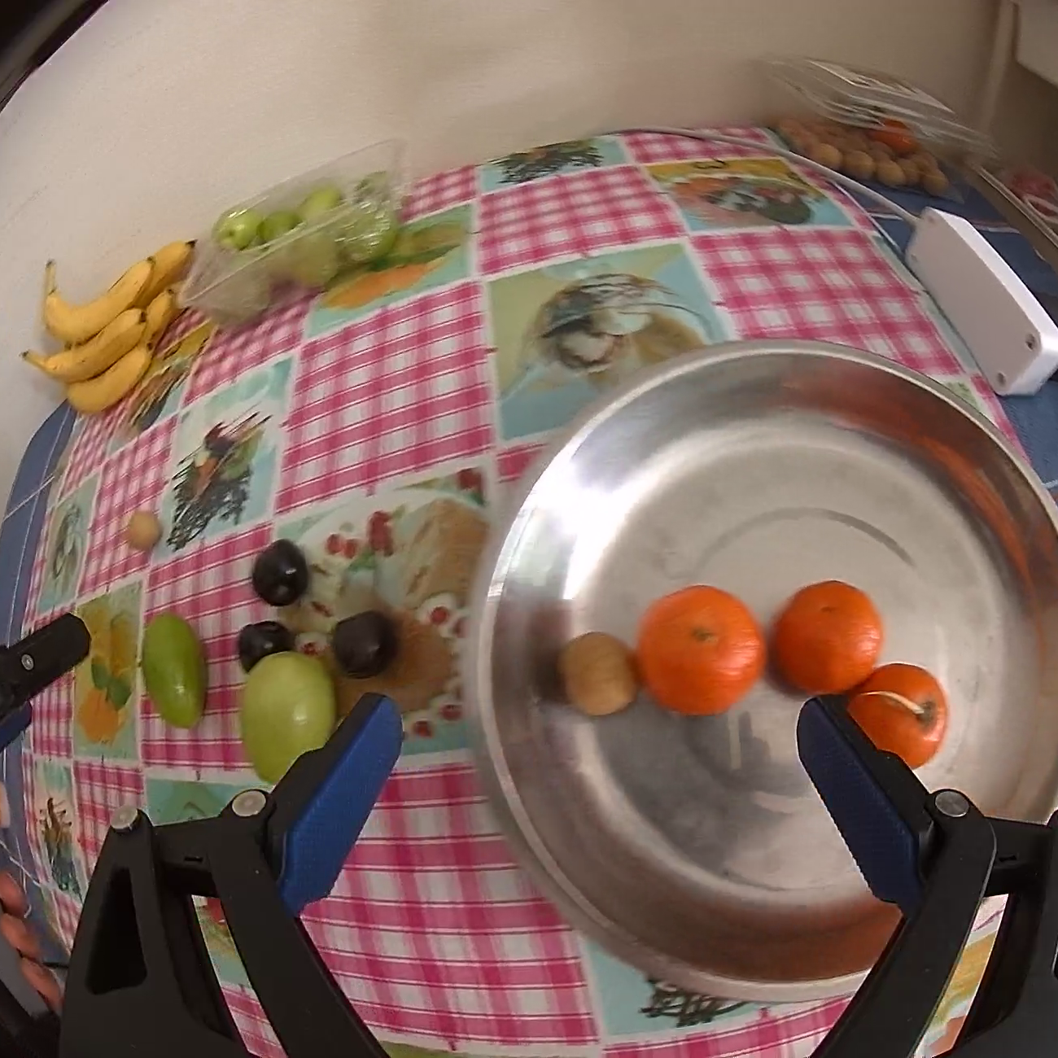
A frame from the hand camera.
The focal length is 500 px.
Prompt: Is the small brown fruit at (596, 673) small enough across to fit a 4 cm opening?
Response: Yes.

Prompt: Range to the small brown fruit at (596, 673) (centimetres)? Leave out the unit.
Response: 15.3

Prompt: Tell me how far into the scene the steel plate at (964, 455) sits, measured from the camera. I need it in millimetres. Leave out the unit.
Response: 163

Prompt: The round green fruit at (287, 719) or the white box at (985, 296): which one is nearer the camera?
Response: round green fruit

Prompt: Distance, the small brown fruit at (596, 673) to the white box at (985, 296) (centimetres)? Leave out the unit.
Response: 27.4

